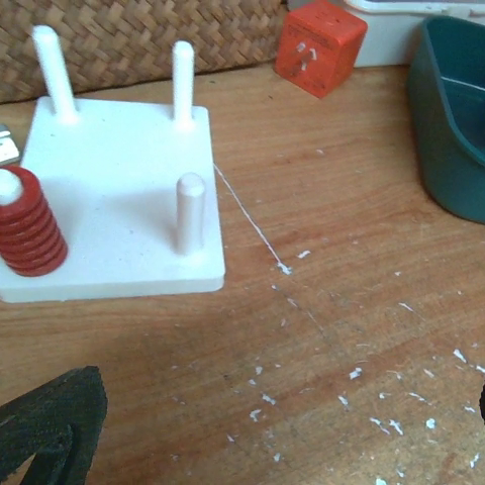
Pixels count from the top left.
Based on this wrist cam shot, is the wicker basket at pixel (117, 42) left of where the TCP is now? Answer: Yes
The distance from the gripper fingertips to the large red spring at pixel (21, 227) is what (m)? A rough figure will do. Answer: About 0.15 m straight-line.
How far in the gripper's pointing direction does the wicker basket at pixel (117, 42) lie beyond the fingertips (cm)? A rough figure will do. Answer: Approx. 25 cm.
